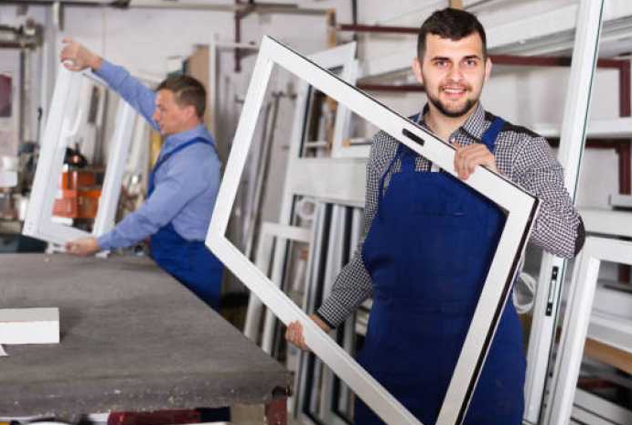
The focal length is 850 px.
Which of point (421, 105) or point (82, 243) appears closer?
point (82, 243)

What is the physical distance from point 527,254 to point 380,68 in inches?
47.9

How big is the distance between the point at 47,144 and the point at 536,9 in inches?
89.7

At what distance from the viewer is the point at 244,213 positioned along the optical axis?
676cm

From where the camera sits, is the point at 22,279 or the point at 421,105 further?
the point at 421,105

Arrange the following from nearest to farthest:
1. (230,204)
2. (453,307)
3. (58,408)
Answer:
(58,408), (453,307), (230,204)

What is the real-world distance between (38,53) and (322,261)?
3682 millimetres

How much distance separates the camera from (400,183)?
1.94 m

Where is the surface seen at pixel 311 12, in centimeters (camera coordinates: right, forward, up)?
(-4, 678, 161)

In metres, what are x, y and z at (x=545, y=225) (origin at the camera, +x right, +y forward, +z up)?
(0.48, 1.76, -0.03)

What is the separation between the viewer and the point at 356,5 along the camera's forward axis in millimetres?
5874

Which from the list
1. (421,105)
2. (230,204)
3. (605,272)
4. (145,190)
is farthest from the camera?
(145,190)

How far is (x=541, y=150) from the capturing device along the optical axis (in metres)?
1.83

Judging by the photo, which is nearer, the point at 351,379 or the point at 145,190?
the point at 351,379

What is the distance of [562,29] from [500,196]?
1.20 m

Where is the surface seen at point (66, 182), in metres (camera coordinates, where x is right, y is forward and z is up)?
(-1.26, 4.29, 0.15)

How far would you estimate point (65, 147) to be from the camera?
3.74 meters

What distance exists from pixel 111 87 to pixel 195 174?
2.21 feet

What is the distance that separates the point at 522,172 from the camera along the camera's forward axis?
6.03ft

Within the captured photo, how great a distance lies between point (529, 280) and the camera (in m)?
2.64

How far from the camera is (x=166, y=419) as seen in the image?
6.09 ft

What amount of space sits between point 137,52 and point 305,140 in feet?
8.36

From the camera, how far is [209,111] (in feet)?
20.6
